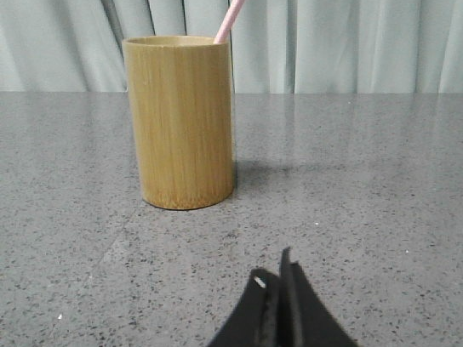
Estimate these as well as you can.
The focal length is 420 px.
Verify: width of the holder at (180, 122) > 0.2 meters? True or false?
False.
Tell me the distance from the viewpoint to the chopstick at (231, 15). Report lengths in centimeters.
32.4 centimeters.
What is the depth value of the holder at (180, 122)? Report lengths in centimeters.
31.6 centimeters.
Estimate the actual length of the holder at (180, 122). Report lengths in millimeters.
149 millimeters.
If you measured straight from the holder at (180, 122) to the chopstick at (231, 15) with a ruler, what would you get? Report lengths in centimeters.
9.2 centimeters.
